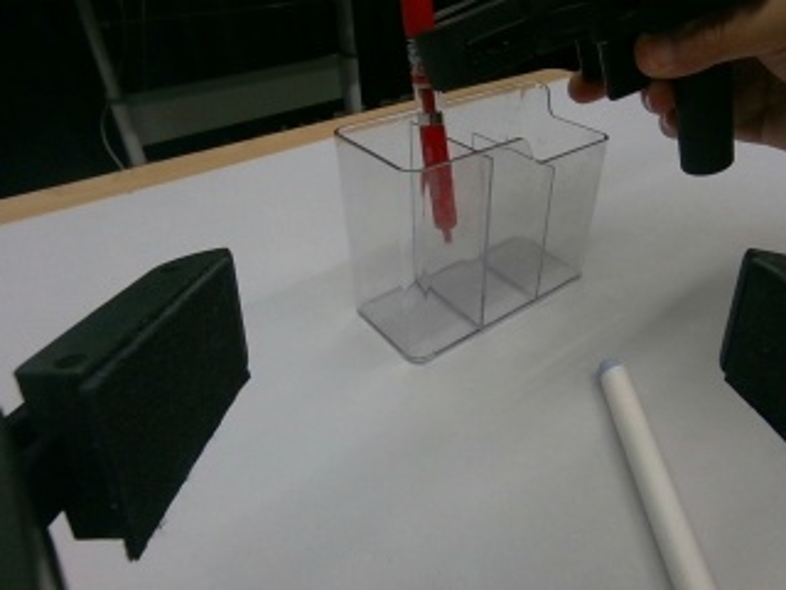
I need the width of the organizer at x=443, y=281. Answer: 5.2 in
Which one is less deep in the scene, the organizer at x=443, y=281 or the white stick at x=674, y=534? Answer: the white stick
